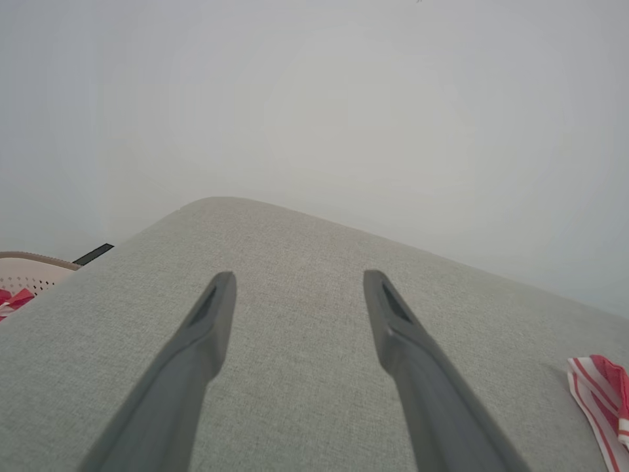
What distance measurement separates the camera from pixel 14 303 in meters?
0.545

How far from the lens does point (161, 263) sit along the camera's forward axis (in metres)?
0.332

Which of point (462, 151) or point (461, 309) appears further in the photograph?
point (462, 151)

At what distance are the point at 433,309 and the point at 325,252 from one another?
0.140 meters

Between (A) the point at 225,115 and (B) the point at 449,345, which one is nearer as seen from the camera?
(B) the point at 449,345

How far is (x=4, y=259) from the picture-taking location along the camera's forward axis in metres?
0.571

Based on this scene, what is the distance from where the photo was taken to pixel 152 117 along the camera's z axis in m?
0.630

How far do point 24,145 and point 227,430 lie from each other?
64.8 centimetres

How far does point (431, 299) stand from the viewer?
36.5 centimetres

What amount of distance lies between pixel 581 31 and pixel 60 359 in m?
0.666

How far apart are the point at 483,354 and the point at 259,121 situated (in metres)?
0.495

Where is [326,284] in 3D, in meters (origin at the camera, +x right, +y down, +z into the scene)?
(0.013, 0.053, 0.349)

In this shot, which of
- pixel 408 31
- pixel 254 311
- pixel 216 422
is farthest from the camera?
pixel 408 31

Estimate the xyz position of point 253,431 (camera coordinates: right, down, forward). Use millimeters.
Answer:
(-40, 128, 211)

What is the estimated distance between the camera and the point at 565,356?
0.328 m

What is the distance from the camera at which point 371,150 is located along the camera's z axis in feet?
1.829

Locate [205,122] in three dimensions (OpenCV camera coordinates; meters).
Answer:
(-0.210, -0.218, 0.608)

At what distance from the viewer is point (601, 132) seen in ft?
1.536

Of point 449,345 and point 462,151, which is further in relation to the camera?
point 462,151

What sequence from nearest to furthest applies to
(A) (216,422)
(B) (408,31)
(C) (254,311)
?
(A) (216,422), (C) (254,311), (B) (408,31)

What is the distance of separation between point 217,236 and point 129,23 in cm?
47.5

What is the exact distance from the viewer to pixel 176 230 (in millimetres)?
395

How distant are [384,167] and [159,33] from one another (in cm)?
47.1
